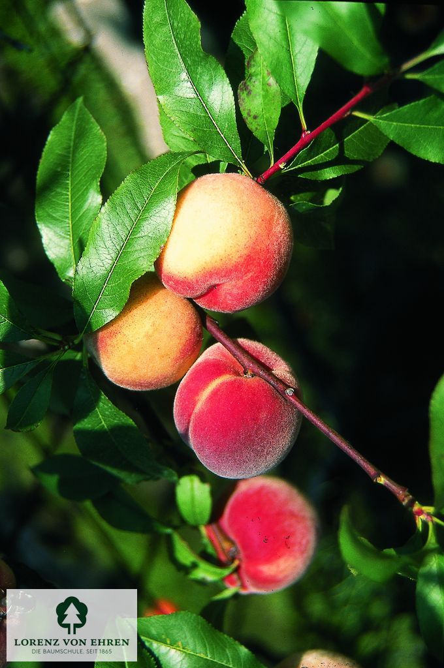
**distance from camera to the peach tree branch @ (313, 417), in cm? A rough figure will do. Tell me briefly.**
The camera sees the peach tree branch @ (313, 417) at a depth of 39 centimetres.

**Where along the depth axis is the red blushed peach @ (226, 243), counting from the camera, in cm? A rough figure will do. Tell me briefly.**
The red blushed peach @ (226, 243) appears at a camera distance of 38 centimetres.

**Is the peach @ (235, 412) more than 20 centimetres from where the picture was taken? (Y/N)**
Y

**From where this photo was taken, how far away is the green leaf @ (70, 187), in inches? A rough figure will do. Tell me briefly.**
The green leaf @ (70, 187) is at a depth of 17 inches.

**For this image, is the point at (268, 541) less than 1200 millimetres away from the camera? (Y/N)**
Y

